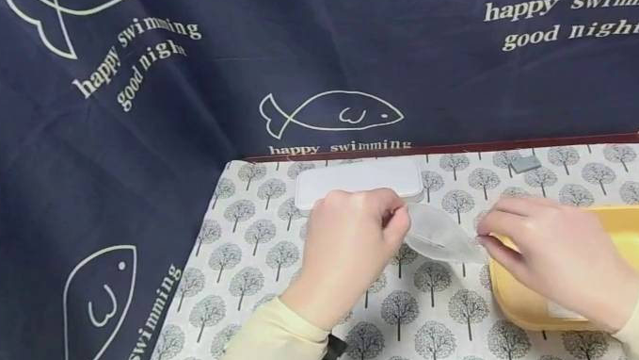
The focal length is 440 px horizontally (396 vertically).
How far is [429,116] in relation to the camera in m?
0.677

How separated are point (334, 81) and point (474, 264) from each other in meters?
0.356

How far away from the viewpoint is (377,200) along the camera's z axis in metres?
0.383

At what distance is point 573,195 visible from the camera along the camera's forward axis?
61.4 cm

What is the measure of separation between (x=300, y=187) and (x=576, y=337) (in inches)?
18.25

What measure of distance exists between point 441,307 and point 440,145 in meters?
0.294

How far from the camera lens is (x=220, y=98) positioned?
737 mm

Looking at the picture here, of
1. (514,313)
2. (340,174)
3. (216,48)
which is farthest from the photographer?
(340,174)

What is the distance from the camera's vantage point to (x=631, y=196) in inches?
23.14

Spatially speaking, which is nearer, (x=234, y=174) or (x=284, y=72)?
(x=284, y=72)

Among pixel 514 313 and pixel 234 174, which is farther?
pixel 234 174

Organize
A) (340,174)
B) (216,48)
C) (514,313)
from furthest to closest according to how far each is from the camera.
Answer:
(340,174) → (216,48) → (514,313)

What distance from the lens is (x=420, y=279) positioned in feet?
1.986

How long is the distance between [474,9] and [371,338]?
47.2cm

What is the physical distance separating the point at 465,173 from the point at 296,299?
1.382 feet

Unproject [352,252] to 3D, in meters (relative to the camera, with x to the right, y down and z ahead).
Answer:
(0.028, 0.065, 0.371)

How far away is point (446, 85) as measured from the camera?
0.611 metres

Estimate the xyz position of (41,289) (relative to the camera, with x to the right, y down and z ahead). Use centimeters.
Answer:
(-28.1, 12.3, 52.7)

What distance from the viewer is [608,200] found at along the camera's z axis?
1.948 feet

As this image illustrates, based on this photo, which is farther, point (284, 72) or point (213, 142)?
point (213, 142)

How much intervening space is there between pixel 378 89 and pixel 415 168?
165 mm

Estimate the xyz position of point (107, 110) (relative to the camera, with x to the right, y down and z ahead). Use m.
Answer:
(-0.260, -0.098, 0.600)

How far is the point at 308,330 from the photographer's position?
0.363 metres
